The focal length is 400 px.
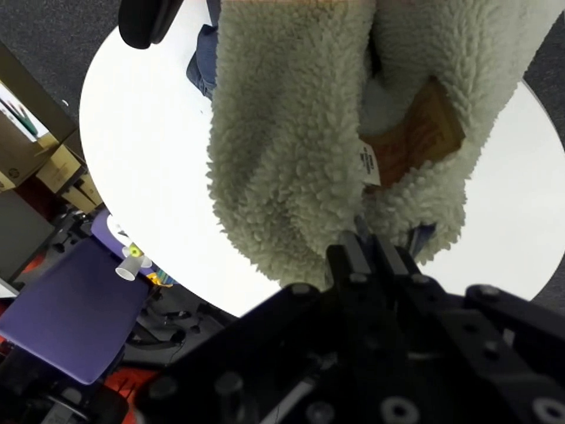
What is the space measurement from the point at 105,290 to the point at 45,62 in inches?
43.28

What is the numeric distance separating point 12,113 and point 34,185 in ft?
2.105

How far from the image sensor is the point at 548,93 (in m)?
1.313

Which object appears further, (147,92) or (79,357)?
(79,357)

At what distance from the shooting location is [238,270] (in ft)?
4.109

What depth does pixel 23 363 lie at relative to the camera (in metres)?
1.756

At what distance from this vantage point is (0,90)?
1.896m

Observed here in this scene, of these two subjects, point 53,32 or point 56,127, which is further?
point 56,127

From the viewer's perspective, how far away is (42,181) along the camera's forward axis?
8.342 feet

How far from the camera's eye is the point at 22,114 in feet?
6.428

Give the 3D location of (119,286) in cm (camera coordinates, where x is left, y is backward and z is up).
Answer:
(73.4, -181.9, -33.5)

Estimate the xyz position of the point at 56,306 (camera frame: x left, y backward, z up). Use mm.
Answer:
(913, -1636, -382)

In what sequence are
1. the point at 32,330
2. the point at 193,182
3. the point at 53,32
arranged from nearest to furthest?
the point at 193,182, the point at 32,330, the point at 53,32

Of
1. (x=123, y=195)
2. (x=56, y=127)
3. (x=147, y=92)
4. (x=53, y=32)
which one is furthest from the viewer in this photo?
(x=56, y=127)

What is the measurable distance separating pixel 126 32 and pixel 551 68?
4.265ft

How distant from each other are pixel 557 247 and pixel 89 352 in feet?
5.521

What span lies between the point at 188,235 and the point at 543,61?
4.014 ft

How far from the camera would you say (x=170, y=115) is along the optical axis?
0.891m

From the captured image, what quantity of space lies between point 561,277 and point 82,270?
7.071ft

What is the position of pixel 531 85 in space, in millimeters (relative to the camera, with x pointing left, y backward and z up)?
(-816, -1311, 413)

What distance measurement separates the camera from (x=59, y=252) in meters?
2.659

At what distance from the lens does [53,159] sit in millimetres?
2136

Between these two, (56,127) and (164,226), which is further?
(56,127)
